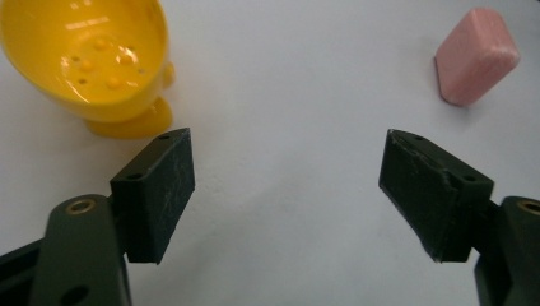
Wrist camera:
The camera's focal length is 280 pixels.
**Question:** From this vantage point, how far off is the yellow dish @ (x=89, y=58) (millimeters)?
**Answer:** 168 mm.

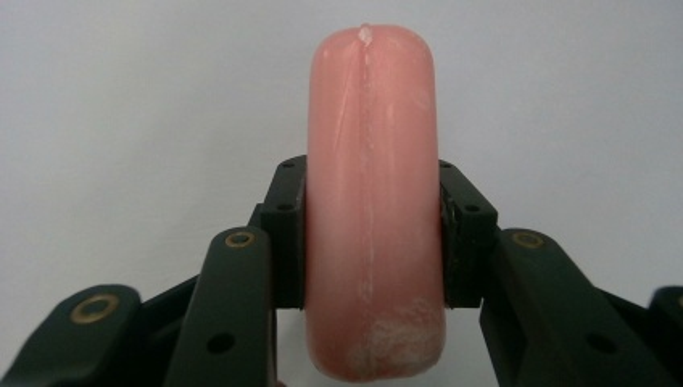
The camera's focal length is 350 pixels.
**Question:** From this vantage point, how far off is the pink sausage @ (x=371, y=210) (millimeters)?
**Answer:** 67 mm.

